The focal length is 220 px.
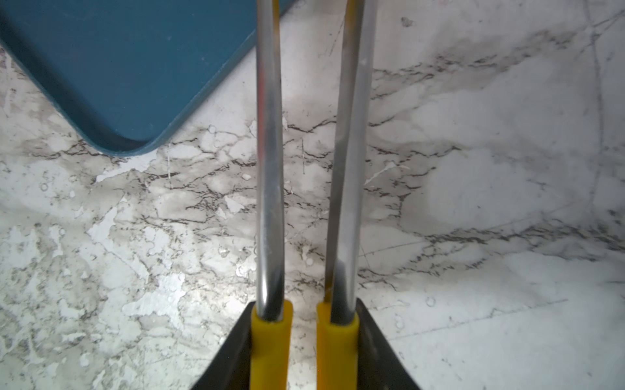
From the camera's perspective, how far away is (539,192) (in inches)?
4.85

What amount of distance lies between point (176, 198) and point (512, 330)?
215 mm

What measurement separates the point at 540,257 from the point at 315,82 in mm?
159

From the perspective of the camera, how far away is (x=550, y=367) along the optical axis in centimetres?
12.5

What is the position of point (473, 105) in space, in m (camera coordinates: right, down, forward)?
(0.096, -0.045, 0.125)

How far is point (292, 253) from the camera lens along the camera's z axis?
0.442 ft

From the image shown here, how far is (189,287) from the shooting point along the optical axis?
14.1 centimetres

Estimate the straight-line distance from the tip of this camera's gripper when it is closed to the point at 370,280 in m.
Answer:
0.05

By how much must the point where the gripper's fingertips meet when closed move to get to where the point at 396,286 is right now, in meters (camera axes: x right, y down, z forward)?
(0.055, 0.004, 0.035)

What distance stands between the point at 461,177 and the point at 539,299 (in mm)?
78

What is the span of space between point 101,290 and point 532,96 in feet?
0.94

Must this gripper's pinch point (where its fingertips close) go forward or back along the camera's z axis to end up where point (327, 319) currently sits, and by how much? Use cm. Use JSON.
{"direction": "back", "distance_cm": 2.1}

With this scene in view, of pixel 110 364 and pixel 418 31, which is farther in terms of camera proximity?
pixel 110 364

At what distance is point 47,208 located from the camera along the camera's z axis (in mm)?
147

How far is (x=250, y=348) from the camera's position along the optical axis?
0.08 metres

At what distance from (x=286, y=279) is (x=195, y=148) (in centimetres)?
9.6

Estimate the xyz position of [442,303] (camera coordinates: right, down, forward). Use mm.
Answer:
(81, 63, 129)

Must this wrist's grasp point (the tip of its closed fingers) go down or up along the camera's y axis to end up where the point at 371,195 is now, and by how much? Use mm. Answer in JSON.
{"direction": "up", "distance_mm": 47}

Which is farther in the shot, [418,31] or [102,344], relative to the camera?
[102,344]

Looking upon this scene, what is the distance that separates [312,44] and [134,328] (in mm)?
204

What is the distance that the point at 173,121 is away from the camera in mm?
128

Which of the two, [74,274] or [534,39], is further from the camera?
[74,274]

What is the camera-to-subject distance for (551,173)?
12.2cm

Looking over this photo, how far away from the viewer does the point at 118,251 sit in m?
0.14

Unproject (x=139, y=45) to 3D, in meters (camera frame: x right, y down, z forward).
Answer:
(-0.103, -0.084, 0.136)
